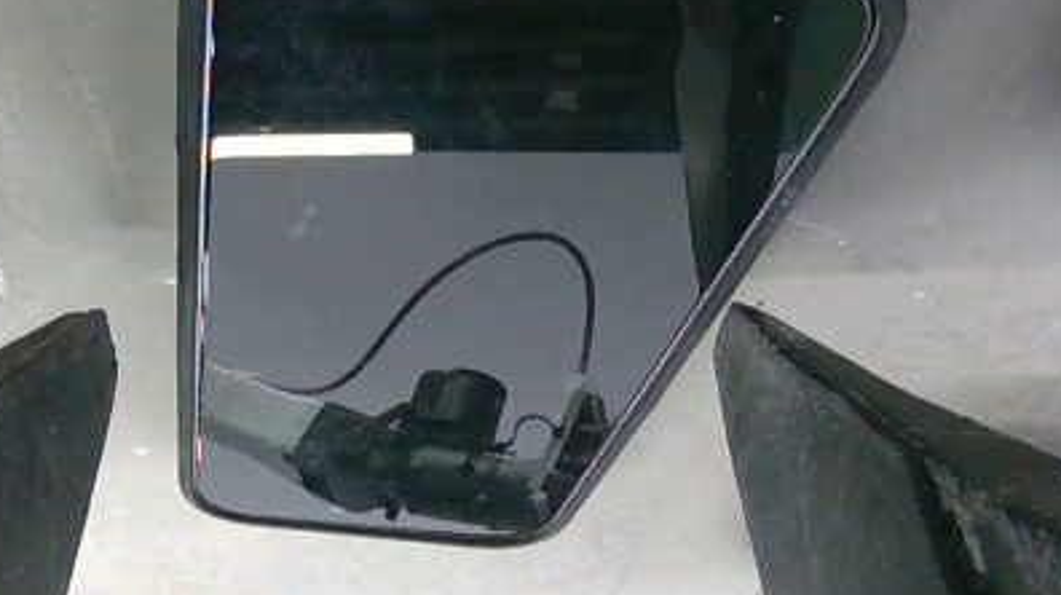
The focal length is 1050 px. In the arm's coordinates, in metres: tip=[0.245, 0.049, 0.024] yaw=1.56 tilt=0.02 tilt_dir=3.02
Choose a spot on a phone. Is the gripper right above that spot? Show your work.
Phone: pixel (515, 89)
Going straight down, the gripper lands at: (409, 304)
Offset right in the picture ≈ 0.013 m
Offset up in the picture ≈ 0.043 m
Picture right, in the arm's axes = (cos(yaw), sin(yaw)) = (cos(1.56), sin(1.56)) = (0.011, 1.000)
Picture up, in the arm's axes = (-sin(yaw), cos(yaw)) = (-1.000, 0.011)
Move = offset right × picture right + offset up × picture up = 0.013 × (0.011, 1.000) + 0.043 × (-1.000, 0.011) = (-0.043, 0.013) m
New position = tip + move = (0.245, 0.049) + (-0.043, 0.013) = (0.202, 0.062) m
Distance to move = √((-0.043)² + 0.013²) = 0.045 m
Lined up (within 0.02 m)? 0.045 ≥ 0.02, so no
